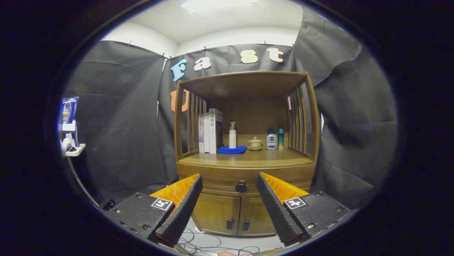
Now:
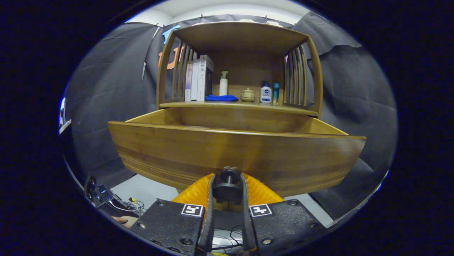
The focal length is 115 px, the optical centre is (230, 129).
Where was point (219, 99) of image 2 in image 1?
[229, 152]
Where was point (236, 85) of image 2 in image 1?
[244, 134]
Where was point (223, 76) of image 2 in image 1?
[232, 127]
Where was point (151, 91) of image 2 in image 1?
[166, 131]
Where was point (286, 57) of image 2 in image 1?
[288, 98]
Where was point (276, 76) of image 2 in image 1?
[280, 120]
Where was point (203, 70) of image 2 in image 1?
[213, 124]
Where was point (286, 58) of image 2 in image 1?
[288, 99]
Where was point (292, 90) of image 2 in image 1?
[295, 134]
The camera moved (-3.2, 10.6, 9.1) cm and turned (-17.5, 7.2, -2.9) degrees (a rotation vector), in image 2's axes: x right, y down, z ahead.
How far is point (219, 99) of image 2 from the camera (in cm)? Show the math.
In image 1: (229, 152)
Lens distortion: too large to triangulate
Depth: about 50.2 cm
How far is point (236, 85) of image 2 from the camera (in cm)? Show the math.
In image 1: (244, 134)
Lens distortion: too large to triangulate
Depth: about 61.6 cm
